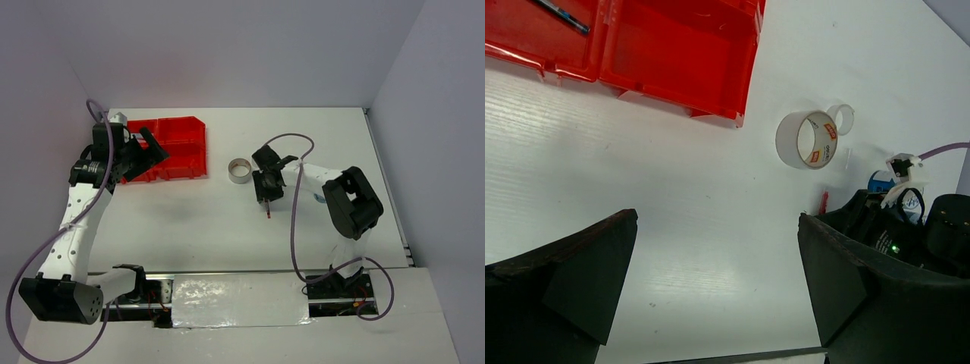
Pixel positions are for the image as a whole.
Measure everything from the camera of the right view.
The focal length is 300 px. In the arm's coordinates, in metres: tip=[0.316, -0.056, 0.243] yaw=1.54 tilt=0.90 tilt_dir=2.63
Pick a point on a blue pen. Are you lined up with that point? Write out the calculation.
Blue pen: at (561, 14)
Going straight down, the gripper lands at: (623, 178)
Offset right in the image ≈ -0.057 m
Offset up in the image ≈ 0.167 m
Image right, in the arm's axes = (cos(yaw), sin(yaw)) = (cos(1.54), sin(1.54)) = (0.031, 1.000)
Image up, in the arm's axes = (-sin(yaw), cos(yaw)) = (-1.000, 0.031)
Move = offset right × image right + offset up × image up = -0.057 × (0.031, 1.000) + 0.167 × (-1.000, 0.031) = (-0.169, -0.052) m
New position = tip + move = (0.316, -0.056) + (-0.169, -0.052) = (0.147, -0.108) m
Length of the move = √((-0.169)² + (-0.052)²) = 0.177 m
Lined up (within 0.02 m)? 0.177 ≥ 0.02, so no
